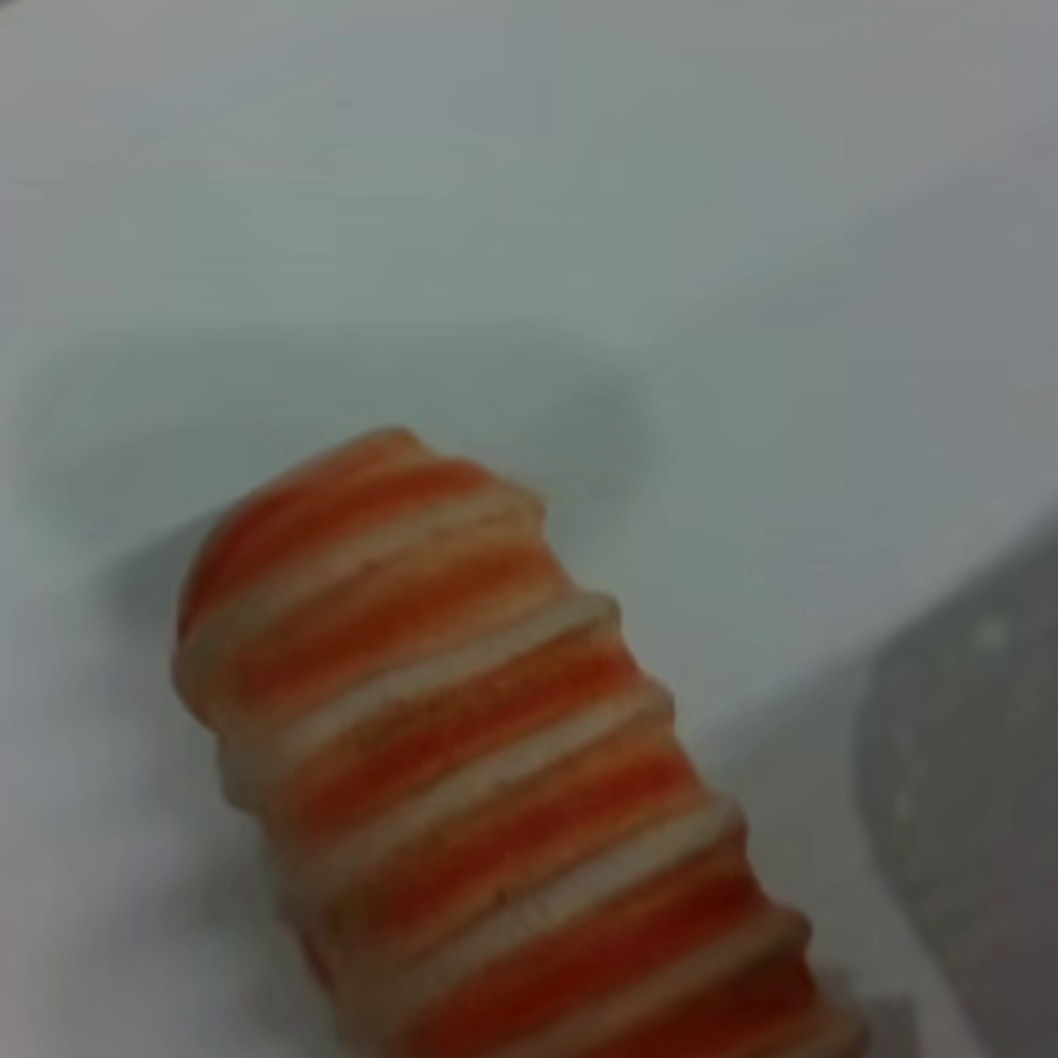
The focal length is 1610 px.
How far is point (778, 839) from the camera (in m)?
0.251
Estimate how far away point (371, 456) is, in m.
0.247
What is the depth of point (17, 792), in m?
0.264
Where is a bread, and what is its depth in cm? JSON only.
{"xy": [509, 815], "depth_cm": 21.3}
